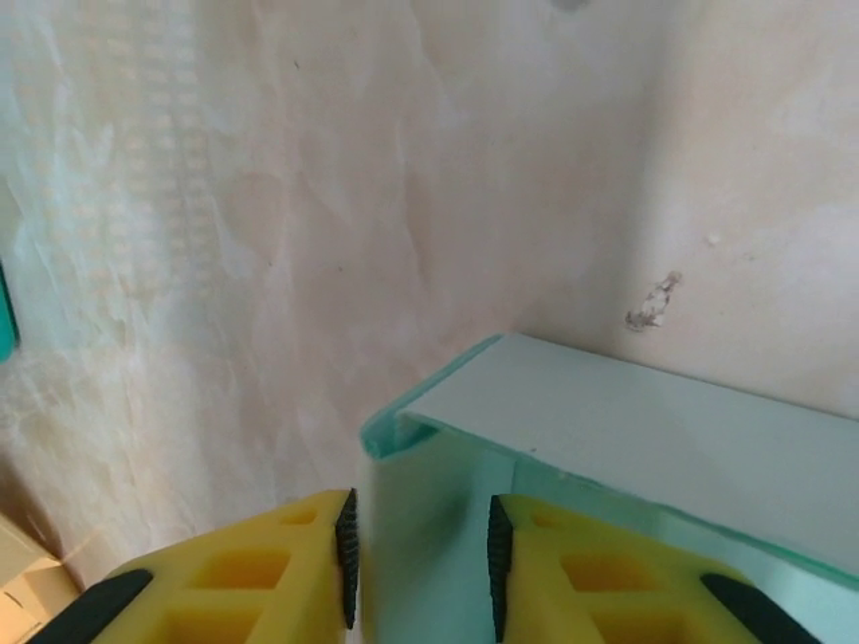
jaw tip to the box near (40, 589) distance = 14 inches.
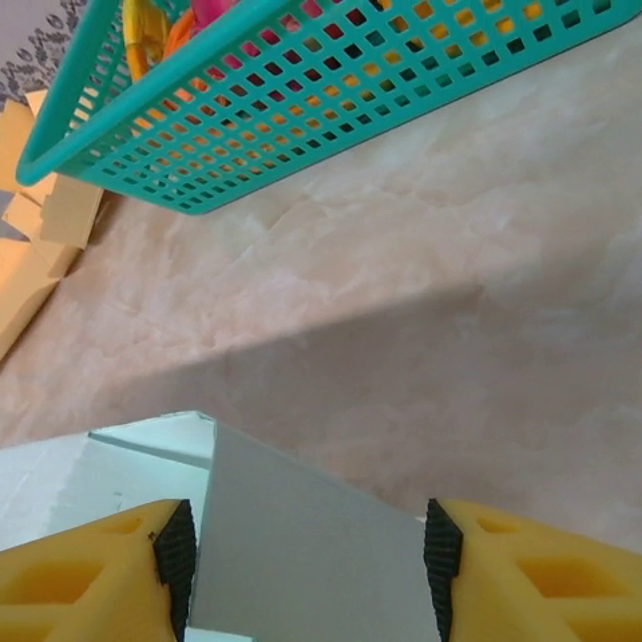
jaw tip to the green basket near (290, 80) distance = 8 inches.
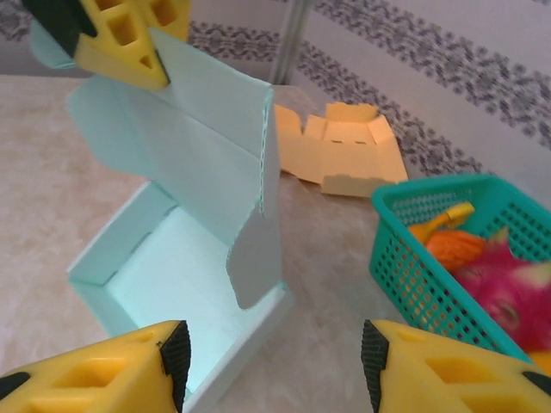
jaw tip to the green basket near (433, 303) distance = 11 inches.
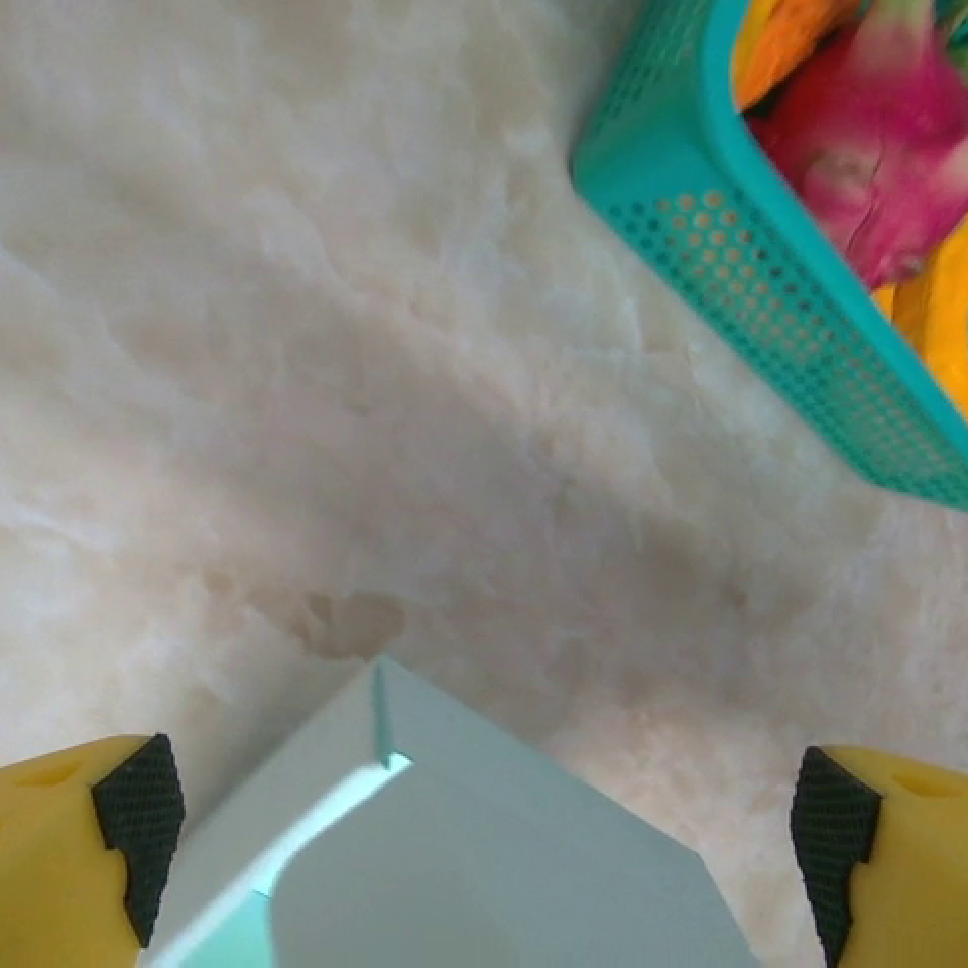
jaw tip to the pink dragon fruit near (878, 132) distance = 13 inches.
